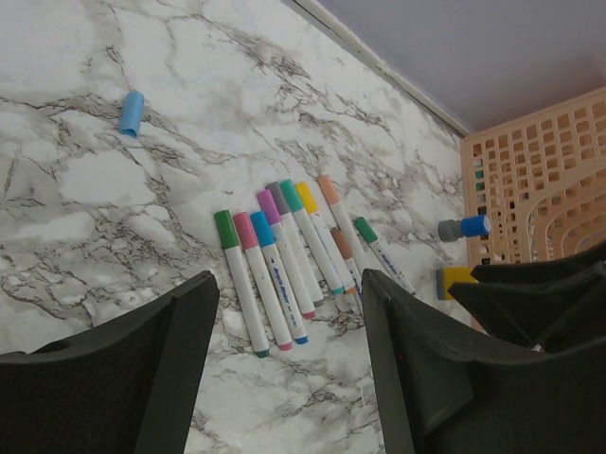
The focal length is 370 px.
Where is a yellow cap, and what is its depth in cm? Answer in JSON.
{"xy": [304, 189], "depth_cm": 35.4}
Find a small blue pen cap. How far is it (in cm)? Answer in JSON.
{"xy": [133, 101], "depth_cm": 25.9}
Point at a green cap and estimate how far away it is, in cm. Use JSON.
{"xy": [223, 221], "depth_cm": 29.3}
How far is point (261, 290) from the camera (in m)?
0.308
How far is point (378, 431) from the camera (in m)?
0.382
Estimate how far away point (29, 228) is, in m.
0.215
